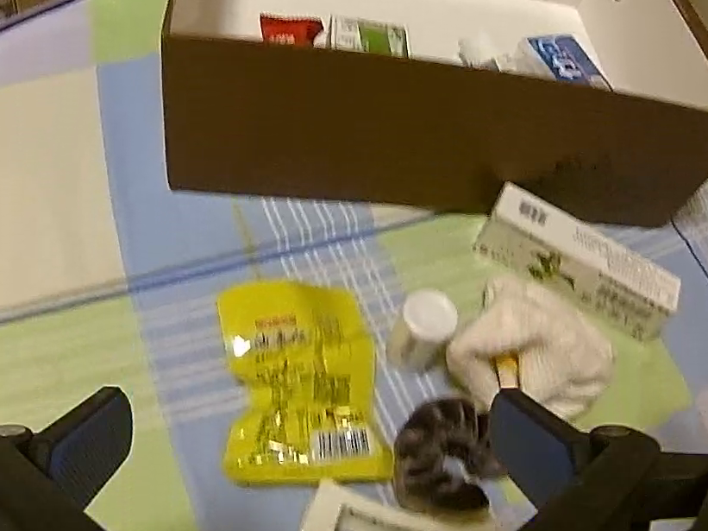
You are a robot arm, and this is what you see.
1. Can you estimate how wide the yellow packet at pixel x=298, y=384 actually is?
In reality, the yellow packet at pixel x=298, y=384 is 68 millimetres wide.
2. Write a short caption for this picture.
Small items beside an open box
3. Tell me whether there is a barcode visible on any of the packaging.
Yes, a barcode is visible on the packaging.
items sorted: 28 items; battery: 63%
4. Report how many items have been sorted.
28 items
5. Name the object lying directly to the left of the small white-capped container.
a yellow packet
